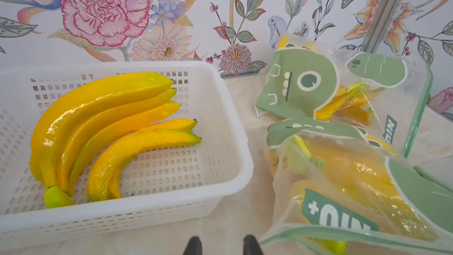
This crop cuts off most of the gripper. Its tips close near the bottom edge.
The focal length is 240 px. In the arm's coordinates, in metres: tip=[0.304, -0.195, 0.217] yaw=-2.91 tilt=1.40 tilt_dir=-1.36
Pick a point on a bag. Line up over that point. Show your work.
Bag: at (370, 89)
Spot straight below the gripper: below the picture
Error right in the picture ≈ 0.271 m
Error up in the picture ≈ 0.317 m
Picture right, in the arm's axes = (cos(yaw), sin(yaw)) = (cos(-2.91), sin(-2.91)) = (-0.973, -0.230)
Picture up, in the arm's axes = (-sin(yaw), cos(yaw)) = (0.230, -0.973)
Move = error right × picture right + error up × picture up = 0.271 × (-0.973, -0.230) + 0.317 × (0.230, -0.973) = (-0.191, -0.371) m
Goal = tip + move = (0.304, -0.195) + (-0.191, -0.371) = (0.113, -0.566) m
Distance to move = √((-0.191)² + (-0.371)²) = 0.417 m
Lined up to begin with (within 0.02 m)? 0.417 ≥ 0.02, so no
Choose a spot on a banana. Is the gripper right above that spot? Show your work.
Banana: at (109, 116)
Spot straight below the gripper: below the picture
Error right in the picture ≈ -0.143 m
Error up in the picture ≈ 0.213 m
Picture right, in the arm's axes = (cos(yaw), sin(yaw)) = (cos(-2.91), sin(-2.91)) = (-0.973, -0.230)
Picture up, in the arm's axes = (-sin(yaw), cos(yaw)) = (0.230, -0.973)
Move = error right × picture right + error up × picture up = -0.143 × (-0.973, -0.230) + 0.213 × (0.230, -0.973) = (0.188, -0.174) m
Goal = tip + move = (0.304, -0.195) + (0.188, -0.174) = (0.492, -0.369) m
Distance to move = √(0.188² + (-0.174)²) = 0.256 m
Lined up (within 0.02 m)? 0.256 ≥ 0.02, so no
